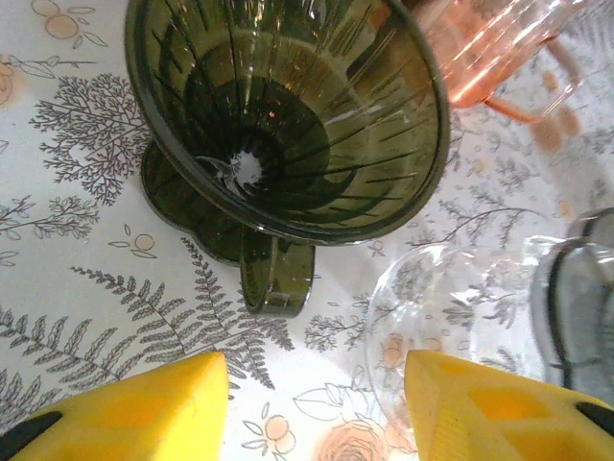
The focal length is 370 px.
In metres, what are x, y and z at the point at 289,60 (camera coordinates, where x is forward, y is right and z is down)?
(0.156, -0.009, -0.072)

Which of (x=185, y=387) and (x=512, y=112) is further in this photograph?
(x=512, y=112)

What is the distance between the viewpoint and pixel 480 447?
2.17 inches

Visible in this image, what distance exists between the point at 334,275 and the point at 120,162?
0.372 ft

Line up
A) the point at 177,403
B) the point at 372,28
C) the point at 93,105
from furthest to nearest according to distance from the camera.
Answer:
the point at 93,105, the point at 372,28, the point at 177,403

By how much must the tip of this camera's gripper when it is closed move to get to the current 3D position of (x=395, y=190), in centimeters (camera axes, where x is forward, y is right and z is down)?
(2.7, 2.6, -4.7)

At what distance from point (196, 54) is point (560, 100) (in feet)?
1.03

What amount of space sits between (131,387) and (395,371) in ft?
0.51

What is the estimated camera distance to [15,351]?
5.23 inches

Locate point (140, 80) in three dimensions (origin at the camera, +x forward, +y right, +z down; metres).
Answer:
(0.091, -0.041, -0.037)

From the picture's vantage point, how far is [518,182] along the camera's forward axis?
0.909 feet

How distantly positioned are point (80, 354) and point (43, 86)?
0.11m

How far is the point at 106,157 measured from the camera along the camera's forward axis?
0.16m

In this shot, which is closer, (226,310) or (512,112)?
(226,310)

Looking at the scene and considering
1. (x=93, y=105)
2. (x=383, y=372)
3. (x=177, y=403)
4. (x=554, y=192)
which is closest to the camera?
(x=177, y=403)

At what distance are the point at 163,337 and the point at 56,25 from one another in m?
0.14

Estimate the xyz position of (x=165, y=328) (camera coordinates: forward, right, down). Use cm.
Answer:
(15.5, -6.0, 4.1)

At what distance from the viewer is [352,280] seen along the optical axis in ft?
0.65

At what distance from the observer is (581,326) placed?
0.373 ft

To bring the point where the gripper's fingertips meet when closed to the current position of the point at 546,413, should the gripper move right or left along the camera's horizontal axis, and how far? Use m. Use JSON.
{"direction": "right", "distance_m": 0.038}

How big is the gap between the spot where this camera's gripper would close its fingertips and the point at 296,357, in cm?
8.7

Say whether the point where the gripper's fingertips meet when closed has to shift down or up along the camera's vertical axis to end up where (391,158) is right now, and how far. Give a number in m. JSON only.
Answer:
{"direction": "up", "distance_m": 0.060}

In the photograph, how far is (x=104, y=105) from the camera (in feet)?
0.54

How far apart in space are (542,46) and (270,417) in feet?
0.79

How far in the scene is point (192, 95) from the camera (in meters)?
0.14

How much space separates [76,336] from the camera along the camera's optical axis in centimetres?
14.1

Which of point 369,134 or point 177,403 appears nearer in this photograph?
point 177,403
